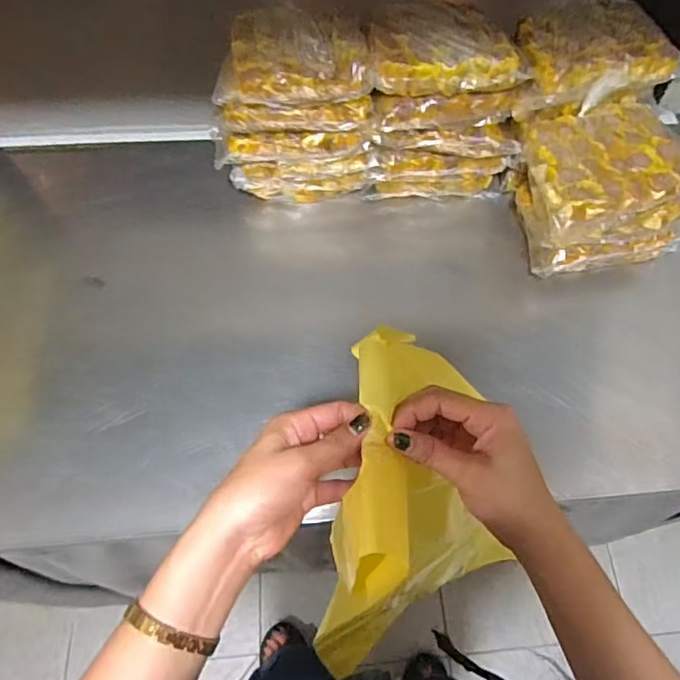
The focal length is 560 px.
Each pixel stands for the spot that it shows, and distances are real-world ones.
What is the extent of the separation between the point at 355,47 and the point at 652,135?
31.3cm

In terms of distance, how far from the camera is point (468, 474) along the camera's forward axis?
0.335m

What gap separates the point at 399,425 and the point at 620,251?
1.218ft

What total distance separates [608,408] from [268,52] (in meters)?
0.505

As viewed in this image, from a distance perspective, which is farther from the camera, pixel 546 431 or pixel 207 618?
pixel 546 431

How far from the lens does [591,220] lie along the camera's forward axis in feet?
1.710

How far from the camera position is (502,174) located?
65.7cm

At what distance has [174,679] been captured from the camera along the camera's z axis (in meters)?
0.307

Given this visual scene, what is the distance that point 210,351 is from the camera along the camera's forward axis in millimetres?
604

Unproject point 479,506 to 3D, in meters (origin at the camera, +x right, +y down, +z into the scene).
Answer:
(0.085, 0.100, 0.333)

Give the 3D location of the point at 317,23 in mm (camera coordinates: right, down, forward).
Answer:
(-23, -323, 560)

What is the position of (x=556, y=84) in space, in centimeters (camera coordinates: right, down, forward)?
(21.8, -25.8, 54.0)

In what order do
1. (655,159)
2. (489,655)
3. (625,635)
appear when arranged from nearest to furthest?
(625,635), (655,159), (489,655)

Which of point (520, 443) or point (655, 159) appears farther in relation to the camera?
point (655, 159)

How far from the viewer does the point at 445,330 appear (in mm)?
667

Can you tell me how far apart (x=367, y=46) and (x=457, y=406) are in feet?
1.285

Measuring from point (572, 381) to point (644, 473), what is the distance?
0.372 ft

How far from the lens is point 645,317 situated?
2.007ft

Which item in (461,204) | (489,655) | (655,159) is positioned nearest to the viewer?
(655,159)

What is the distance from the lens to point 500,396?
24.47 inches

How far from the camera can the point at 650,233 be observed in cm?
56.7

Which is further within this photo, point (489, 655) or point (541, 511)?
point (489, 655)
